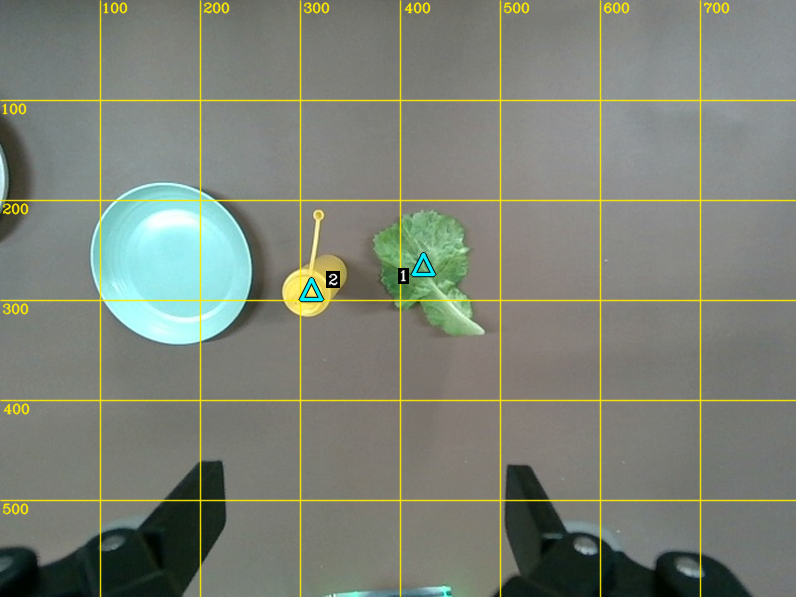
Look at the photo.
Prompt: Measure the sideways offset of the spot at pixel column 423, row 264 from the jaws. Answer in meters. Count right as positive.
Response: 0.042

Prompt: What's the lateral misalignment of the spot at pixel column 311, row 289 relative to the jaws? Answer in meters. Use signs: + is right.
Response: -0.072

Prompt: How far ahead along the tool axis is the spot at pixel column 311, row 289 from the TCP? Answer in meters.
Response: 0.305

